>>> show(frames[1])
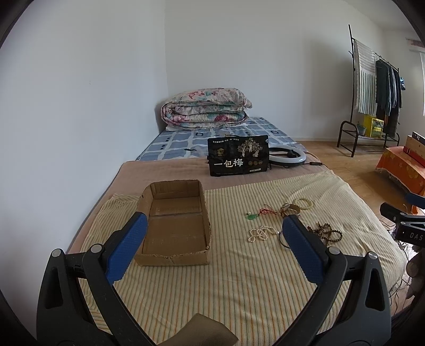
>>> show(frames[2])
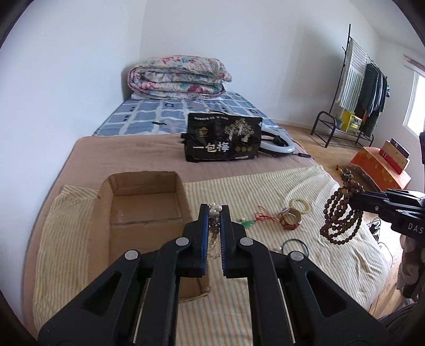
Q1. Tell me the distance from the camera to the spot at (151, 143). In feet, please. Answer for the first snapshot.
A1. 3.7

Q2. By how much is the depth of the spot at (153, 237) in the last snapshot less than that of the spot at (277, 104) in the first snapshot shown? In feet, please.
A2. 4.7

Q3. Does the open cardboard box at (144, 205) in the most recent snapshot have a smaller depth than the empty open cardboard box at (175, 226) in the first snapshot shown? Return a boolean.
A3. true

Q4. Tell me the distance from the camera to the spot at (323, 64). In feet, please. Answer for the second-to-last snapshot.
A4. 4.7

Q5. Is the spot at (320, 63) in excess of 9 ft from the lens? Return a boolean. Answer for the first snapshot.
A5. false

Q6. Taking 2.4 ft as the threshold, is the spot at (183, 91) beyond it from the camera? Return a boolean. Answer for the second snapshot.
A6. true

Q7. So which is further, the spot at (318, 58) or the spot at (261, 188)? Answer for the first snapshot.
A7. spot at (318, 58)

